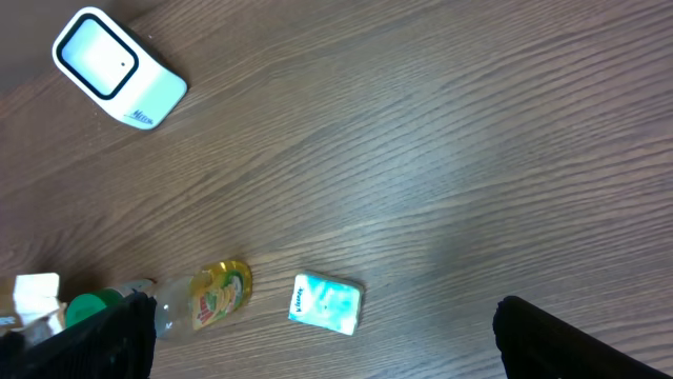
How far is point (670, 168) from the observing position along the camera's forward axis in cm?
31.7

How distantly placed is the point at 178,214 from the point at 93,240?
0.149m

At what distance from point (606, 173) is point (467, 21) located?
0.210 meters

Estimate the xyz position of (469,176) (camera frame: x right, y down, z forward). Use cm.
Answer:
(14.5, -1.2, 36.2)

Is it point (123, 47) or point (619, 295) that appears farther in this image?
point (123, 47)

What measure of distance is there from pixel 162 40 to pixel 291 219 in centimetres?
31.3

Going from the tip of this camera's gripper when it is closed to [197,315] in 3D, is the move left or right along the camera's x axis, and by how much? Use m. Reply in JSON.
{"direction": "left", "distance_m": 0.127}

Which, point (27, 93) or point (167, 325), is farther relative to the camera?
point (27, 93)

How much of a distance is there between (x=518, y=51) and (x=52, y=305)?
0.637 meters

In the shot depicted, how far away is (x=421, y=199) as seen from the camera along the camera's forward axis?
374mm

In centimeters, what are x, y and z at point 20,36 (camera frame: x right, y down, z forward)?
(-49.8, -24.1, 53.9)

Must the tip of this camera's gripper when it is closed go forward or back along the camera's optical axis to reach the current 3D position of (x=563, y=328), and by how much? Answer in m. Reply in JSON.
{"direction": "back", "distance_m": 0.023}

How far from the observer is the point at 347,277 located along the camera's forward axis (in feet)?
1.280

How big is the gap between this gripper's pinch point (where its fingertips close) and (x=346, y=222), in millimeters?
299

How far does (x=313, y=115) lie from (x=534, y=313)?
357 mm

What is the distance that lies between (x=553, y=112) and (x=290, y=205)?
30.0 centimetres

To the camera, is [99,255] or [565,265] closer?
[565,265]

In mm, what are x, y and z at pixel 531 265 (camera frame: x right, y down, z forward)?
(200, 79, 343)

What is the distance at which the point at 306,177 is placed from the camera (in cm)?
40.9

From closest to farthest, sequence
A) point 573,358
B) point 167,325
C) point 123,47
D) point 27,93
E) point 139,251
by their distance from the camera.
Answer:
1. point 573,358
2. point 167,325
3. point 123,47
4. point 139,251
5. point 27,93

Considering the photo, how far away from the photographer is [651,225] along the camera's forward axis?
1.045 ft

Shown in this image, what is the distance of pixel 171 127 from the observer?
46.0 centimetres

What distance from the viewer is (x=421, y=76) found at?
380mm

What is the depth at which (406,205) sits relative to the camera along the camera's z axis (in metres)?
0.377

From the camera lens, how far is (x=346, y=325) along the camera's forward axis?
0.360 metres

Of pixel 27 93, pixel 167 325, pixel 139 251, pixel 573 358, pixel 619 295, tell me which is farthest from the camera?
pixel 27 93

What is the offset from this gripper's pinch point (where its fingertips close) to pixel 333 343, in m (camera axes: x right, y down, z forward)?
(0.001, 0.144, 0.296)
